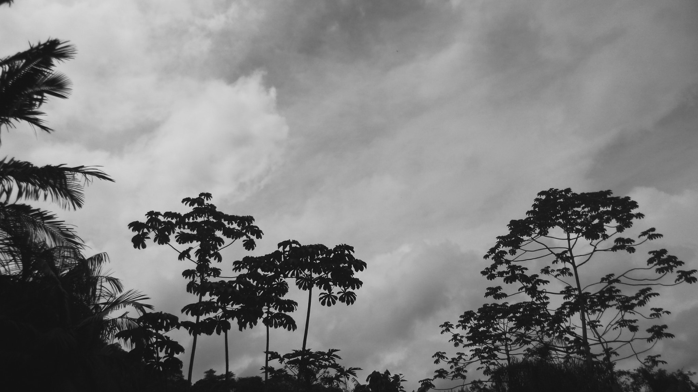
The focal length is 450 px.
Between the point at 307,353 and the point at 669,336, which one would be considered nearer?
the point at 307,353

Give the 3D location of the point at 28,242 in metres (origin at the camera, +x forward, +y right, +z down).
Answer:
(10.09, -7.23, 1.05)

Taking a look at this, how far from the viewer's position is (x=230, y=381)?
12.6 meters

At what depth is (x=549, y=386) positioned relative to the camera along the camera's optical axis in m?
8.08

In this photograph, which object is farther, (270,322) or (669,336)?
(669,336)

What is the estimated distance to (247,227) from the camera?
13891mm

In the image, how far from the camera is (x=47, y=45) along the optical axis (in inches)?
375

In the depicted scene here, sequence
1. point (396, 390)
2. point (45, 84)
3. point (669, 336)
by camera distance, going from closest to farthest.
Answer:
point (396, 390)
point (45, 84)
point (669, 336)

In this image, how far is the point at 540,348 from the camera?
36.2 feet

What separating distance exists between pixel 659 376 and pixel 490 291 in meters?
11.1

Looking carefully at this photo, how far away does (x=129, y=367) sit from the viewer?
1129 cm

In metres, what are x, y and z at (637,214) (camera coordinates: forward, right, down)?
(17.72, 11.44, 0.74)

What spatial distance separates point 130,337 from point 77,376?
2.87m

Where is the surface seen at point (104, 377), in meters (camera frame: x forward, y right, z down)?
(11.67, -6.37, 4.74)

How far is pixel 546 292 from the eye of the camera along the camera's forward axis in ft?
62.0

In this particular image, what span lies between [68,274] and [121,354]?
2761mm

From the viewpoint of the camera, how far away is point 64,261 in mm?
11977

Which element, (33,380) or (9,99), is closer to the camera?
(9,99)

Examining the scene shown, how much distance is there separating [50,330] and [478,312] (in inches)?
630

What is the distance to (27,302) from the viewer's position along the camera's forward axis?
11.6m

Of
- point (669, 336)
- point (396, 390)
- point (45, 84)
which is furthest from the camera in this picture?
point (669, 336)

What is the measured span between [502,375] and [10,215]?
1067cm

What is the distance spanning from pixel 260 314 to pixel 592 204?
47.5ft
